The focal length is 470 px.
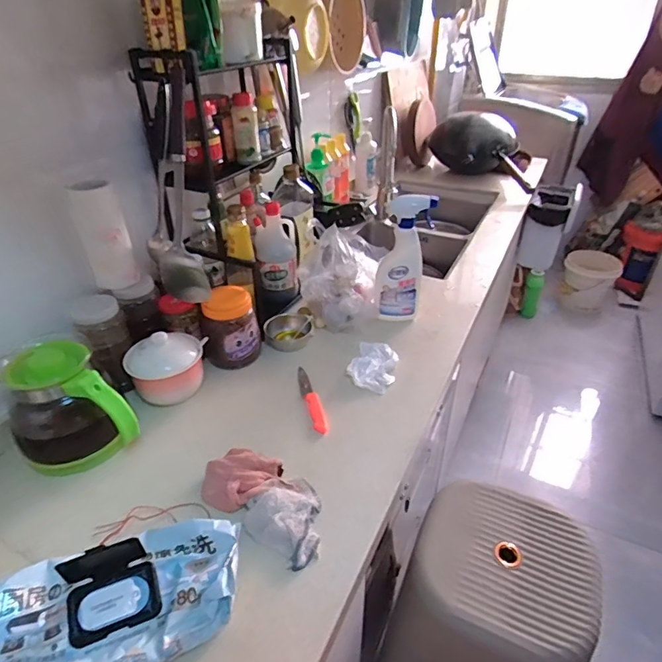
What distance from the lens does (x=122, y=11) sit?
0.78m

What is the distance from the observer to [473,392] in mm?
2345

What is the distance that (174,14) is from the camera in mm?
731

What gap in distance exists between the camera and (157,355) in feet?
2.60

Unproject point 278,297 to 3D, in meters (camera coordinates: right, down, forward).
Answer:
(-0.116, -0.074, 1.040)

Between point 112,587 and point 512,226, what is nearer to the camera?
point 112,587

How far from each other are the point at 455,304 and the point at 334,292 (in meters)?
0.33

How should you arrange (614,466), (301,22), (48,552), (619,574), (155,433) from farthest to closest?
(614,466), (619,574), (301,22), (155,433), (48,552)

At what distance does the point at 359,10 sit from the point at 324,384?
1201mm

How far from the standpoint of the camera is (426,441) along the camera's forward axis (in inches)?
42.31

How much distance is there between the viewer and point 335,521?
634mm

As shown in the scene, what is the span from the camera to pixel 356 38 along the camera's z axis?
1.46 metres

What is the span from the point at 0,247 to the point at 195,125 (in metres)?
0.37

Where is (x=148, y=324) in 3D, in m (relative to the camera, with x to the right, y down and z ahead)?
(-0.338, -0.013, 0.870)

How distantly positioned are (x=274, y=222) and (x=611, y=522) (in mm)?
1509

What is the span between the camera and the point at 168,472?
742 millimetres

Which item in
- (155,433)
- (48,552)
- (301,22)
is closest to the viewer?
(48,552)

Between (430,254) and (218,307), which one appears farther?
(430,254)

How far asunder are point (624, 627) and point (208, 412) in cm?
133.6

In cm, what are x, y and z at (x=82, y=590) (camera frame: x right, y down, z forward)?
(-28.3, 29.5, 53.5)

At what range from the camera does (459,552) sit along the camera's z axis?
0.81m

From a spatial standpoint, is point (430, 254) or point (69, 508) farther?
point (430, 254)

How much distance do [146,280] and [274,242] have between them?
0.28m
